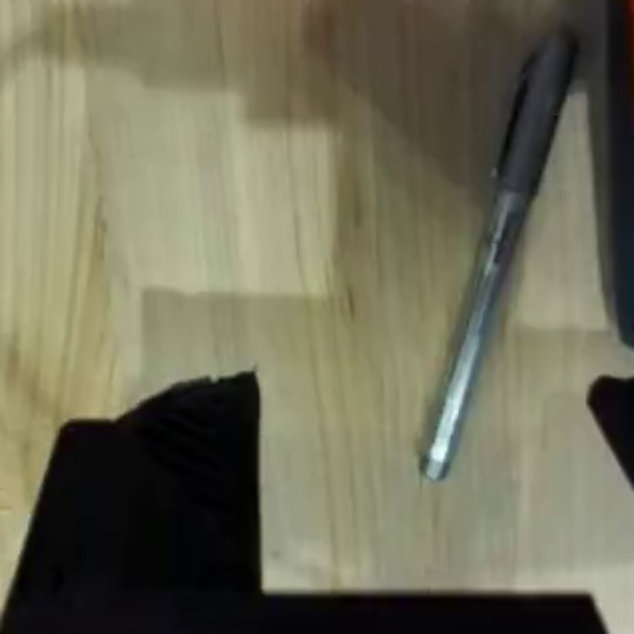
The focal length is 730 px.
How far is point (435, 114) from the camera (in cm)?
22.1
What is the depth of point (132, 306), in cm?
25.2
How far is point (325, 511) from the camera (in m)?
0.27
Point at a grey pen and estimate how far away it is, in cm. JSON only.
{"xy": [495, 262], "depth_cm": 22.6}
